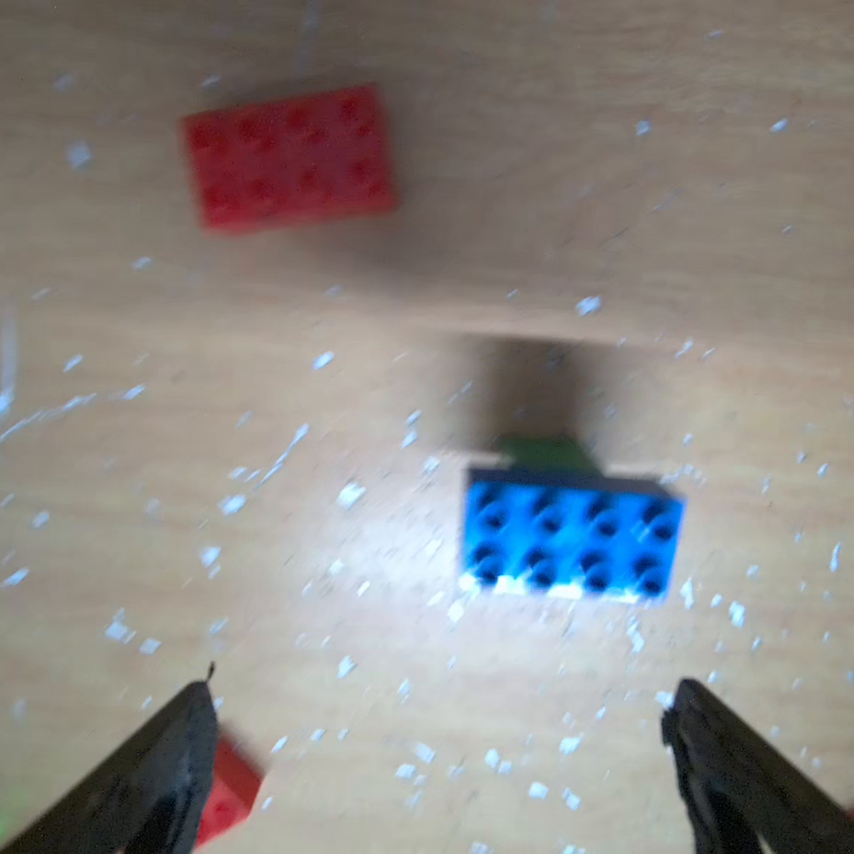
Query: Is the gap between the gripper fingertips and the long red studded plastic brick near (289, 161) larger than 10 cm, measured in a straight line? Write 1 for yes and 0 for no.
Result: 1
Query: To get the long red studded plastic brick near (289, 161) to the blue brick near (568, 535), which way does it have to go in the frame: down or up?
Result: down
Query: Horizontally, relative to the blue brick near (568, 535), is the long red studded plastic brick near (289, 161) left or right in the picture?
Result: left
Query: Does moving the gripper forward 7.3 cm result in the fingertips passing the blue brick near (568, 535)? Write 1 for yes and 0 for no.
Result: 1
